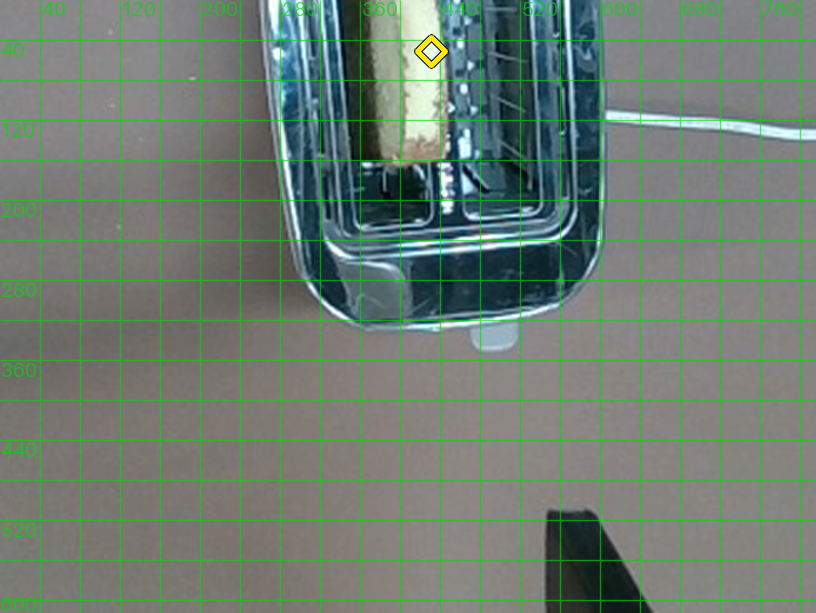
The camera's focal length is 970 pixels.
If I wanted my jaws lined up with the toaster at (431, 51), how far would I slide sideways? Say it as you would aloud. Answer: right by six centimetres
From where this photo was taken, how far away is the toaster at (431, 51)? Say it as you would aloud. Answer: forty centimetres
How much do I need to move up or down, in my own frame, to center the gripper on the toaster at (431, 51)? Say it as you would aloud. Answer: up by nine centimetres
